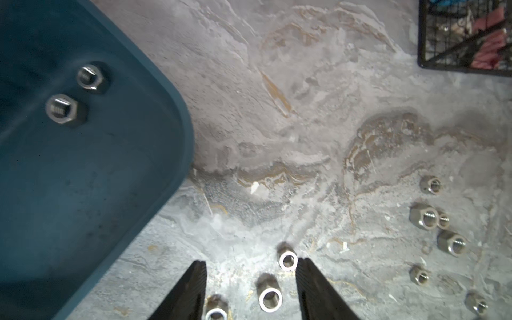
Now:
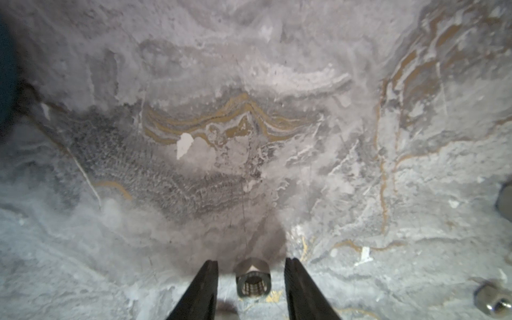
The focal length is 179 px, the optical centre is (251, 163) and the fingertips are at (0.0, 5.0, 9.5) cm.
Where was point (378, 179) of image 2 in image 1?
[347, 204]
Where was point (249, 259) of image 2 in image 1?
[284, 247]
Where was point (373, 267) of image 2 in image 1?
[350, 254]
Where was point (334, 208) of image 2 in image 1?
[326, 219]
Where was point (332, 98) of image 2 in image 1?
[321, 166]
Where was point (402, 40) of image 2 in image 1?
[350, 141]
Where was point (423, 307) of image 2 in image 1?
[381, 281]
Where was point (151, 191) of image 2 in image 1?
[237, 210]
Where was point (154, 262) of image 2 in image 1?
[234, 249]
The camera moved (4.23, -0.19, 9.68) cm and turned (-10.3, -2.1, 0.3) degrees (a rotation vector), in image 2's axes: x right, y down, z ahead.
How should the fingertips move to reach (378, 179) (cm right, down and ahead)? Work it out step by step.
Same point in image 1: (347, 204)
Lens distortion: small
With the camera's turn undone = (347, 204) rotated by (10.3, 2.1, -0.3) degrees = (353, 171)
Disparity in x = 353 - 378 = -25 px
Pixels from centre = 353 - 251 = 102 px
Depth = (focal length · move right - pixels from centre · move ahead) / disparity = (179 · 4.23 - 102 · 9.68) / (-25) = (757.17 - 987.36) / (-25) = -230.19 / (-25) = 9.2 cm
Right of the camera = (x - centre x) · depth / focal length = (378 - 251) · 9.2 / 179 = 6.5 cm
Down from the camera = (y - centre y) · depth / focal length = (179 - 163) · 9.2 / 179 = 0.8 cm
Offset = (right, down, depth) - fingertips = (6.5, 0.8, 9.2) - (0.0, 5.0, 9.5) = (6.5, -4.2, -0.3) cm
Is that point where the fingertips would close? no
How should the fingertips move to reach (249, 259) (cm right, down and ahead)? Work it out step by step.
Same point in image 1: (284, 247)
Lens distortion: small, but non-square pixels can throw off triangulation
Estimated depth ≈ 9.8 cm
Right of the camera ≈ -0.1 cm
Down from the camera ≈ 4.9 cm
Offset = (right, down, depth) - fingertips = (-0.1, 4.9, 9.8) - (0.0, 5.0, 9.5) = (-0.1, -0.1, 0.3) cm
Is that point where the fingertips would close? yes
